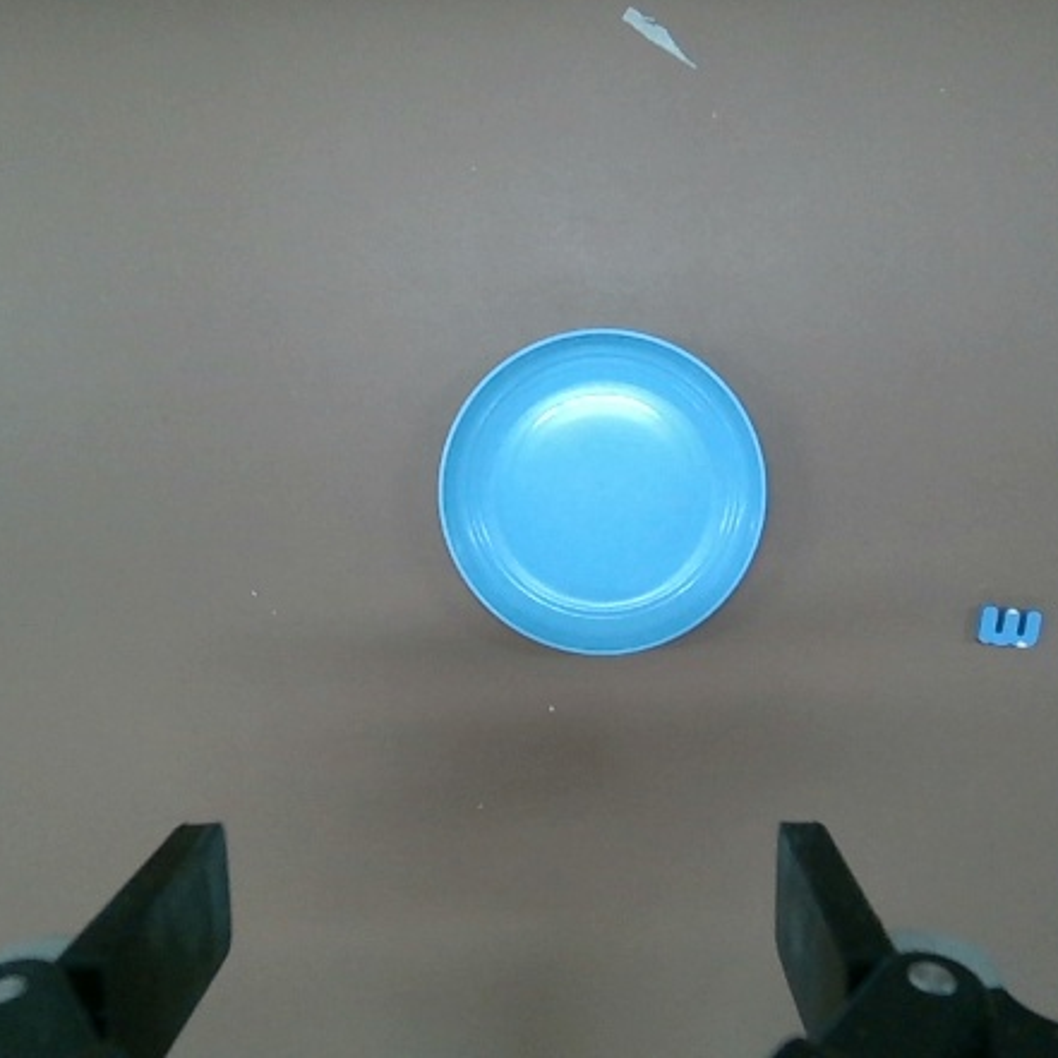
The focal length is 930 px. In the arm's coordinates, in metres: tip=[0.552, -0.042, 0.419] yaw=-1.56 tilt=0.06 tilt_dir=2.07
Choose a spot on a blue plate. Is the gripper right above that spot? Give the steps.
Blue plate: at (603, 495)
Spot straight below the gripper: (584, 513)
Error right in the image ≈ 0.012 m
Error up in the image ≈ 0.011 m
Image right, in the arm's axes = (cos(yaw), sin(yaw)) = (cos(-1.56), sin(-1.56)) = (0.011, -1.000)
Image up, in the arm's axes = (-sin(yaw), cos(yaw)) = (1.000, 0.011)
Move = error right * image right + error up * image up = 0.012 * (0.011, -1.000) + 0.011 * (1.000, 0.011) = (0.011, -0.012) m
Target = tip + move = (0.552, -0.042) + (0.011, -0.012) = (0.563, -0.054) m
Length of the move = sqrt(0.011^2 + (-0.012)^2) = 0.016 m
Lined up (within 0.02 m)? 0.016 < 0.02, so yes
